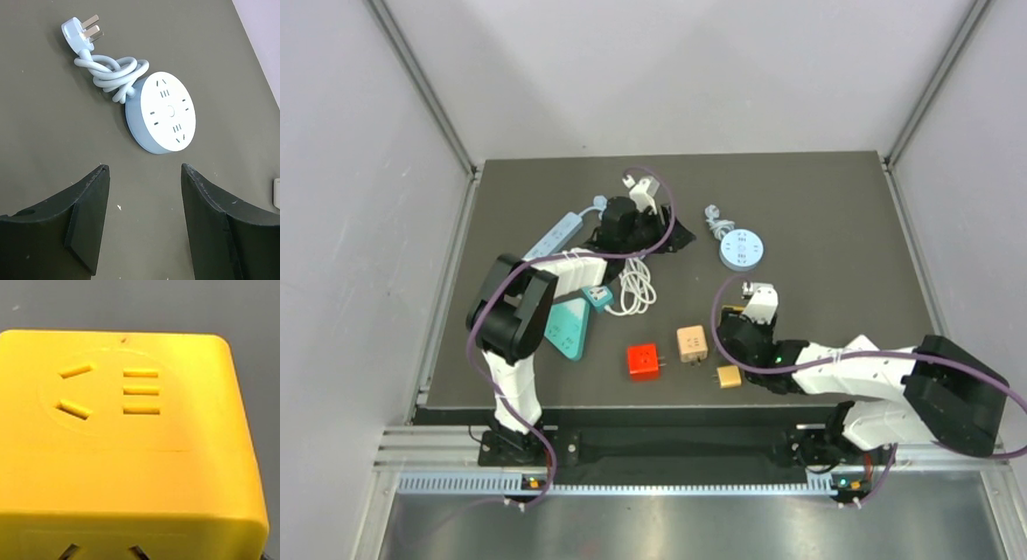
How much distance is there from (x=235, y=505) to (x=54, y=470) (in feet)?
0.107

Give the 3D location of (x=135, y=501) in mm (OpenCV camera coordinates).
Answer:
(-1, 14, 93)

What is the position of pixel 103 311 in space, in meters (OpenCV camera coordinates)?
(-0.013, -0.037, 0.190)

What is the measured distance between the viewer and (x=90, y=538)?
94mm

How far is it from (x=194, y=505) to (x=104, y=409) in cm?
2.8

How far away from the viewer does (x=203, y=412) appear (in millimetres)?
111

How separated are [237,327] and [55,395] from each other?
90mm

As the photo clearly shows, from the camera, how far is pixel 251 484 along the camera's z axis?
0.323 feet

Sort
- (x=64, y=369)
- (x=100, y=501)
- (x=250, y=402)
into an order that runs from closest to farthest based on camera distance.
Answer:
(x=100, y=501)
(x=64, y=369)
(x=250, y=402)

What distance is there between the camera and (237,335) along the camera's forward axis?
18.3cm

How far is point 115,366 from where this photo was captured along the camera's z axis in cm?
12.0

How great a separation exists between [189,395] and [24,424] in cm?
3.4

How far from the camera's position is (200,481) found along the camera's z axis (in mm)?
97

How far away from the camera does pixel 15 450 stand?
0.101 meters

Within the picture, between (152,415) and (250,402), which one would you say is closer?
(152,415)

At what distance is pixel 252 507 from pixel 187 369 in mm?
38

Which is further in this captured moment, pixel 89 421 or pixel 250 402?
pixel 250 402

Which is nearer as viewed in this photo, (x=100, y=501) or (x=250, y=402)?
(x=100, y=501)

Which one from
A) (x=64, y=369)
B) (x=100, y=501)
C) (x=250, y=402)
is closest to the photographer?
(x=100, y=501)

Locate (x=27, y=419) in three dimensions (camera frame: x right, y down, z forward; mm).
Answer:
(-22, 0, 107)

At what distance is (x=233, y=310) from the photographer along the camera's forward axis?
184mm

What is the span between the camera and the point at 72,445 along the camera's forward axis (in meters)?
0.102

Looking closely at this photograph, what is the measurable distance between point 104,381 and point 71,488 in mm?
29
